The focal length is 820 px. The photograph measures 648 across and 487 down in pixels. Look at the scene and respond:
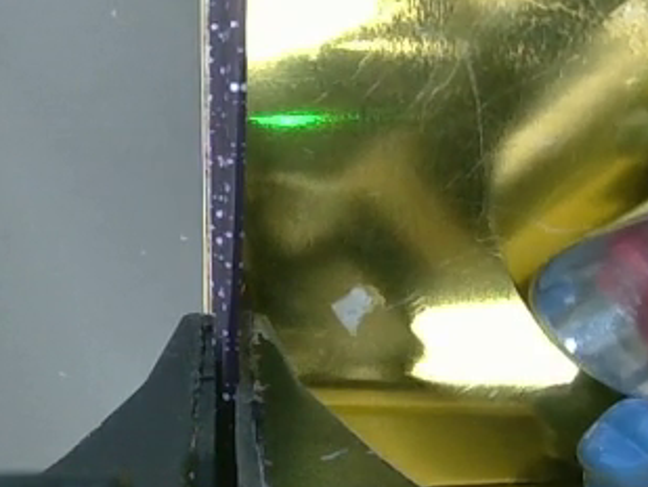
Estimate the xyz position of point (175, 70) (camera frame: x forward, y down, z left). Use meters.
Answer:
(0.242, -0.052, 0.045)

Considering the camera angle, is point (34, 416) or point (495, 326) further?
point (34, 416)

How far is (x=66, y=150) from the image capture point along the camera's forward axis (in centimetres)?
25.5

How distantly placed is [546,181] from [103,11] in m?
0.142

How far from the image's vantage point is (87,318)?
26.2cm

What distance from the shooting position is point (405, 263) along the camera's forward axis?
0.633 ft

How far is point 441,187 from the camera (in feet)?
0.619

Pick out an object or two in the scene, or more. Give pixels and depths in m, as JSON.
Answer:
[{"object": "gold-lined tin", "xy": [380, 19], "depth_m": 0.178}, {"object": "scoop", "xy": [615, 305], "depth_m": 0.180}]

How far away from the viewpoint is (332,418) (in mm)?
97

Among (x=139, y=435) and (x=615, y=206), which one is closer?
(x=139, y=435)

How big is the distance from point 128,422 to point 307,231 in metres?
0.103

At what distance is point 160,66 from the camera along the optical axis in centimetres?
24.3

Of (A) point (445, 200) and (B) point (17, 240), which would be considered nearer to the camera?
(A) point (445, 200)

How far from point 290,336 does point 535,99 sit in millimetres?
77

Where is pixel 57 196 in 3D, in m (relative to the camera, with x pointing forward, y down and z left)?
(0.258, -0.015, 0.087)

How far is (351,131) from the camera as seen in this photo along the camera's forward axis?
0.185 m

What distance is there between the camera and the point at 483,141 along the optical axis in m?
0.187

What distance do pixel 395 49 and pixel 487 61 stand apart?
2.0 centimetres
